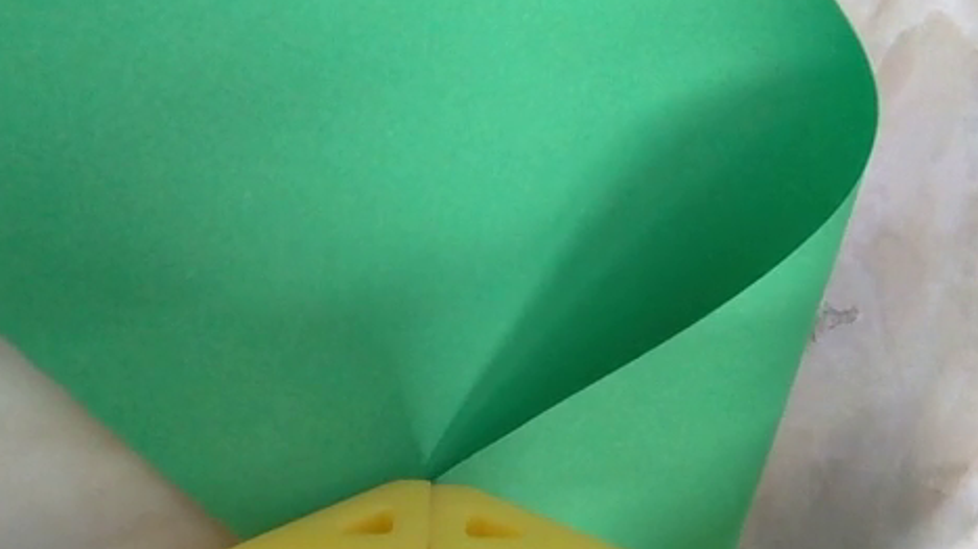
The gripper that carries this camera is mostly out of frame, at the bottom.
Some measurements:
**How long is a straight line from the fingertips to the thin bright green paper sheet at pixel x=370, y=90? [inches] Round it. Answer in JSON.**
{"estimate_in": 2}

